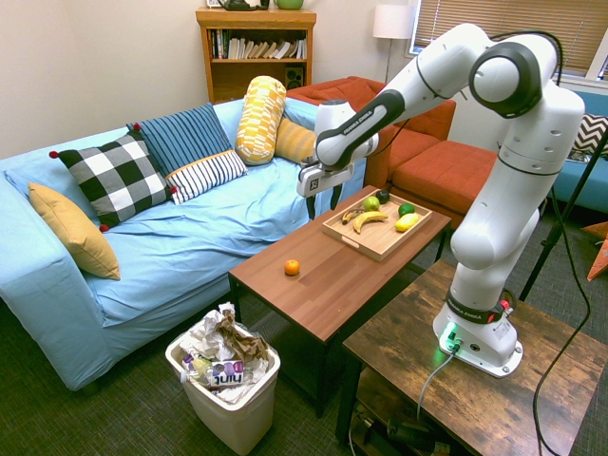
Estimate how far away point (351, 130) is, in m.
0.834
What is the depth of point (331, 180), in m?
1.098
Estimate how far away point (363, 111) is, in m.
0.803
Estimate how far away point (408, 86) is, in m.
0.752
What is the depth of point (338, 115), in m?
0.952
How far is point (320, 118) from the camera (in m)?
0.969
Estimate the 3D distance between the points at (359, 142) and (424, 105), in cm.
15.1
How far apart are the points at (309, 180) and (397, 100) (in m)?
0.351
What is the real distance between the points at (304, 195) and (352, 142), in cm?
25.8
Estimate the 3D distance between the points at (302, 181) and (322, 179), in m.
0.070
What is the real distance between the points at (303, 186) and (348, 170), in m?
0.171
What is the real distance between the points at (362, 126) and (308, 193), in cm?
29.5
